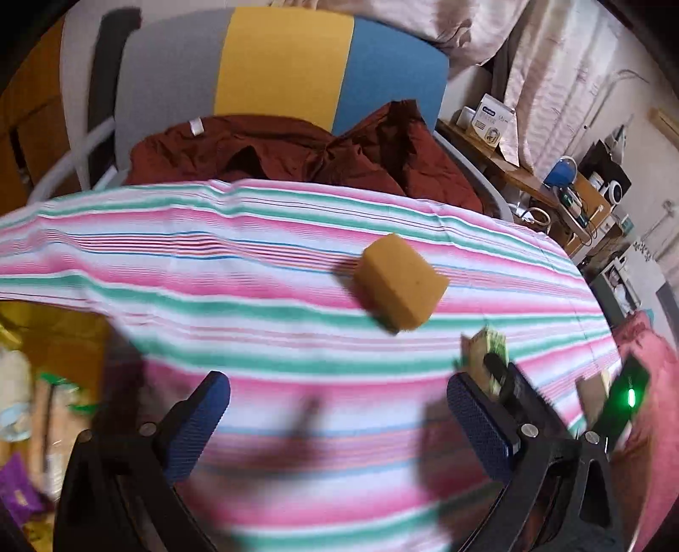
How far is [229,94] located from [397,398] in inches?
33.01

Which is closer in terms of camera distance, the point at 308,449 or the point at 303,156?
the point at 308,449

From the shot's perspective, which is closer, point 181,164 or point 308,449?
point 308,449

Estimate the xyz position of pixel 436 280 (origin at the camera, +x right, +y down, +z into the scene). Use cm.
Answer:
(8.7, -1.5, 21.8)

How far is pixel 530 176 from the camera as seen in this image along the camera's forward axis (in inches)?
35.89

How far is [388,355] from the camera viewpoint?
220mm

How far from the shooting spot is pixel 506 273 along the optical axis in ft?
1.156

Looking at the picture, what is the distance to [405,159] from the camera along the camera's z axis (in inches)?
24.18

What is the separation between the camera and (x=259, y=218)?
27.3 centimetres

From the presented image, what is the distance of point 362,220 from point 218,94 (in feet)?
2.156

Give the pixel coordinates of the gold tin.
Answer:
(64, 340)

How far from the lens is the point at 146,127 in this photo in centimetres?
51.3

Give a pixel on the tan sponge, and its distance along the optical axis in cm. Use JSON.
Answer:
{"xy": [401, 289], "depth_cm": 21.2}

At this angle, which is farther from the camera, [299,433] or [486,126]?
[486,126]

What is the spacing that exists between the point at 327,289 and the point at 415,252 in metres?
0.087

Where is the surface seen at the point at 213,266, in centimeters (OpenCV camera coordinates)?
(-11.5, -2.9, 22.2)

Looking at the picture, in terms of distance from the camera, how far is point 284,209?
29.4 centimetres

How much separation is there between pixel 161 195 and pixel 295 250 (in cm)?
20.0

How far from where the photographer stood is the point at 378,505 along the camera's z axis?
14.1cm
